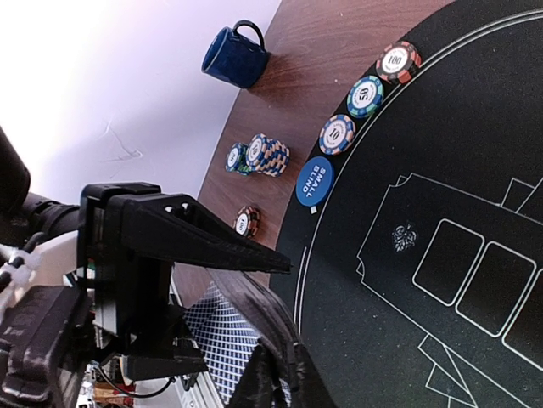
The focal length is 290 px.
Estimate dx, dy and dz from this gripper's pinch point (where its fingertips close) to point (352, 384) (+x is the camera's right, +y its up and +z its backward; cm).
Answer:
(5.4, -7.9, -8.4)

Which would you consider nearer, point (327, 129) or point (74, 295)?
point (74, 295)

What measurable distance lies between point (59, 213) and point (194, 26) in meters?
0.49

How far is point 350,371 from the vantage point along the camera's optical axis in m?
0.18

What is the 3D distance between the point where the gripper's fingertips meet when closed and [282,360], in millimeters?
14

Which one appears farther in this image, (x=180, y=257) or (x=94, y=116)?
(x=94, y=116)

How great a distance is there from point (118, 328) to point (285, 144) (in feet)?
0.88

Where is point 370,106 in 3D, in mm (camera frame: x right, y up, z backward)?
(80, 80, -225)

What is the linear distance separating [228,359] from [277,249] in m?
0.18

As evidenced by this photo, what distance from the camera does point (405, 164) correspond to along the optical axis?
0.632 feet

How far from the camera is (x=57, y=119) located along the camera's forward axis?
430 millimetres

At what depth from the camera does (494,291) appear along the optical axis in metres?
0.12

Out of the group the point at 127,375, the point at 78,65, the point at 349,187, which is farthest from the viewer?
the point at 78,65

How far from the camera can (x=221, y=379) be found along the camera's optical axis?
11.1cm

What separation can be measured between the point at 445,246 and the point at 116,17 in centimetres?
60.8

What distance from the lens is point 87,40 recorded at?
1.314 feet

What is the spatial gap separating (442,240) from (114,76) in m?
0.57

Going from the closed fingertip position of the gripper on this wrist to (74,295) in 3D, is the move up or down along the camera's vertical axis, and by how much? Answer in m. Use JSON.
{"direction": "up", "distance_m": 0.021}

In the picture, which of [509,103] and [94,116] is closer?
[509,103]

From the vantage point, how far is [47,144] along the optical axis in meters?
0.44

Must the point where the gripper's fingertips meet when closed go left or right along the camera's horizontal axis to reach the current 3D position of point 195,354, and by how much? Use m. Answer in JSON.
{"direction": "left", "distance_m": 0.042}

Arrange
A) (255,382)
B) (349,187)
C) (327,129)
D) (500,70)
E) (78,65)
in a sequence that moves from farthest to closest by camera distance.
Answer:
(78,65) > (327,129) > (349,187) > (500,70) > (255,382)

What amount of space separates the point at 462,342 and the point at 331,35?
0.34 m

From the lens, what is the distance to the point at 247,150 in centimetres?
34.5

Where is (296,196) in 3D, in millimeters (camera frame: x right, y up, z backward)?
(21, 5, -289)

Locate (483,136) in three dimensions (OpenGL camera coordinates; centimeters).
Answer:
(13.0, 4.1, -14.6)

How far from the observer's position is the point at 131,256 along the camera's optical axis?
0.412ft
